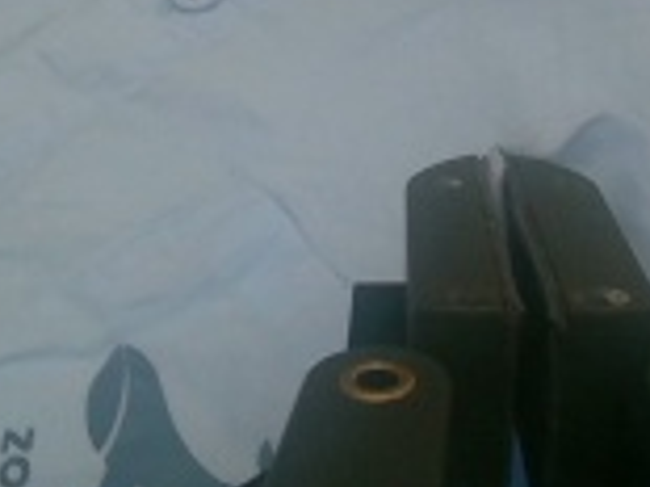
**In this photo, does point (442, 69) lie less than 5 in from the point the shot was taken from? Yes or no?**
No.

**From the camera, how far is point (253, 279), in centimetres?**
17.6 cm.

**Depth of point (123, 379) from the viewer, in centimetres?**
17.0 cm.

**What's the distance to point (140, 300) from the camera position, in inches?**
7.0 in.

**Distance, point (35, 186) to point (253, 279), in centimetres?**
5.2 cm.

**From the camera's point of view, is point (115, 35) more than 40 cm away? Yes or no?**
No.

